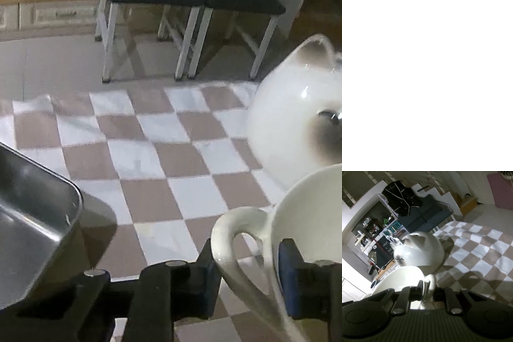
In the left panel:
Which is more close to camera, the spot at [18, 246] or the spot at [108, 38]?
The spot at [18, 246].

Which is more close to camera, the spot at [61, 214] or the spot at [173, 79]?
The spot at [61, 214].

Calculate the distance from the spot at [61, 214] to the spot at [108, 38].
4.4 ft.

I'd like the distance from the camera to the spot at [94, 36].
5.8 ft.

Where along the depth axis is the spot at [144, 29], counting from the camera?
6.0 ft.

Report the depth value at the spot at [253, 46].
5.8 ft.

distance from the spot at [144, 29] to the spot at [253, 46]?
1.9 ft.

